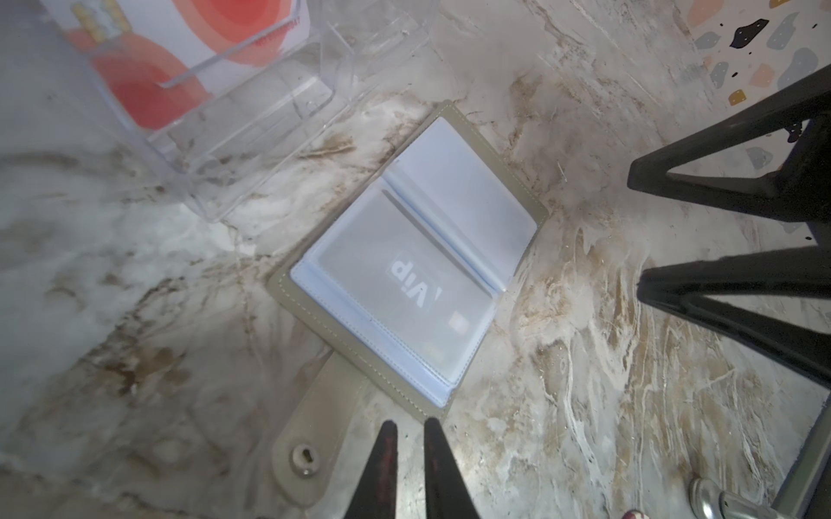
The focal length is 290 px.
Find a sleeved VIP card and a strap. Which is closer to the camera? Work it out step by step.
Sleeved VIP card: pixel (404, 287), depth: about 15.5 cm
Strap: pixel (315, 426), depth: about 12.3 cm
Comparison: 12.3 < 15.5
Closer to the camera: strap
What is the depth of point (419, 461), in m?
0.137
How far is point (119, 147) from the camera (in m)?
0.119
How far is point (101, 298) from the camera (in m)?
0.106
